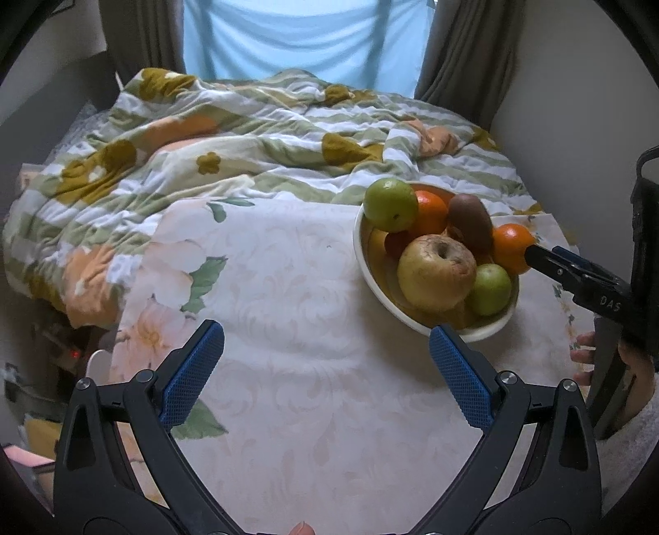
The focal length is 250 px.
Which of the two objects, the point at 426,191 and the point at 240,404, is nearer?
the point at 240,404

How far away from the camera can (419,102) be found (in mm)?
1015

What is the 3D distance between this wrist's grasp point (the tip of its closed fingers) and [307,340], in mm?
92

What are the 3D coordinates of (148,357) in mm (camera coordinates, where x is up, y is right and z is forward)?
(-97, -168, 178)

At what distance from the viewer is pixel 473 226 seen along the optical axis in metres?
0.224

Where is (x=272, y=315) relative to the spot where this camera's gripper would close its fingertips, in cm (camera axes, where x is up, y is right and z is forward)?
(-2.1, -5.0, 9.0)

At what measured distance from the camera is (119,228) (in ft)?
1.548

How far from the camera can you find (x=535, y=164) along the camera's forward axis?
791mm

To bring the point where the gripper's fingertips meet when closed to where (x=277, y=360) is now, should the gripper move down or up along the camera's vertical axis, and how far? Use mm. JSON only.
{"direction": "down", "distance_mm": 56}

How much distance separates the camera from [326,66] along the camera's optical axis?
110.3 cm

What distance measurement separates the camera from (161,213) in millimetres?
511

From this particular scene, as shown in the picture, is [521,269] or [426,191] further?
[426,191]

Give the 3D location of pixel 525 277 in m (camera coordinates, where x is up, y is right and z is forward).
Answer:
(-0.035, 0.272, 0.273)

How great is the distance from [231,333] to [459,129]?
105.8 centimetres

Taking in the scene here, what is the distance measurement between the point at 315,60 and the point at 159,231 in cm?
129.7

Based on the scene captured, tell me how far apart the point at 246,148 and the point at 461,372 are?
658 millimetres

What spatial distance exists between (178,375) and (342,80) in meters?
1.491

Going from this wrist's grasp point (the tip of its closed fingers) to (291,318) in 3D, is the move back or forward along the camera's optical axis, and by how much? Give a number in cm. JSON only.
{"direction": "forward", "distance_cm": 8.9}

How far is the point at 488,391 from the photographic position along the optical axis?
0.202ft

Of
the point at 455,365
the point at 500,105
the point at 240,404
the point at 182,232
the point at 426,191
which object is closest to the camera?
the point at 455,365

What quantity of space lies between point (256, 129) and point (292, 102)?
0.224 m

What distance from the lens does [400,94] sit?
1.239 meters

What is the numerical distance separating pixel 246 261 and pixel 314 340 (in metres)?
0.103

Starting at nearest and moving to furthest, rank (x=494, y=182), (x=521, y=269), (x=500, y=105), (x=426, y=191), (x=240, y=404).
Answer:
(x=240, y=404) → (x=521, y=269) → (x=426, y=191) → (x=494, y=182) → (x=500, y=105)

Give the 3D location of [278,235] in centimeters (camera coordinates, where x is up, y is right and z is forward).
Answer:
(1.9, -5.4, 27.1)

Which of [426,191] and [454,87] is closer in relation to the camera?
[426,191]

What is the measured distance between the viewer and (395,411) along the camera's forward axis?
18.0 centimetres
